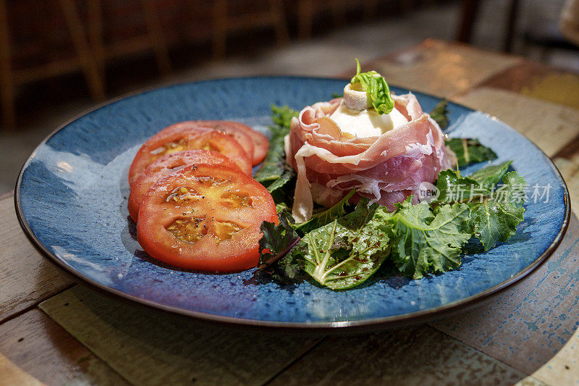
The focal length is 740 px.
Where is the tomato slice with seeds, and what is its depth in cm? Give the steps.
Location: (205, 219)
Edge pixels: (137, 224), (276, 215)
Apparent size = sqrt((276 - 137)^2 + (224 - 215)^2) = 139 px
Real size: about 6.8 cm
Distance from the camera = focal length * real size / apparent size = 740 * 6.8 / 139 = 36.2 cm
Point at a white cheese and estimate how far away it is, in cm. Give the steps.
Location: (366, 121)
Edge pixels: (330, 118), (407, 122)
Apparent size = sqrt((407 - 330)^2 + (122 - 118)^2) = 77 px
Real size: about 4.2 cm
Distance from the camera = focal length * real size / apparent size = 740 * 4.2 / 77 = 40.4 cm
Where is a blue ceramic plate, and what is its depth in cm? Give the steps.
Location: (119, 268)
Edge pixels: (19, 194), (558, 242)
Apparent size = sqrt((558 - 19)^2 + (242 - 194)^2) = 541 px
Real size: about 26.7 cm
Distance from the camera = focal length * real size / apparent size = 740 * 26.7 / 541 = 36.5 cm
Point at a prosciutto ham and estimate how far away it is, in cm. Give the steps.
Location: (363, 157)
Edge pixels: (289, 164), (449, 150)
Apparent size = sqrt((449 - 289)^2 + (164 - 150)^2) = 161 px
Real size: about 8.5 cm
Distance from the camera = focal length * real size / apparent size = 740 * 8.5 / 161 = 39.1 cm
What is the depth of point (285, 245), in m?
0.353
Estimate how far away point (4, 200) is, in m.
0.421
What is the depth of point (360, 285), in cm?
34.1
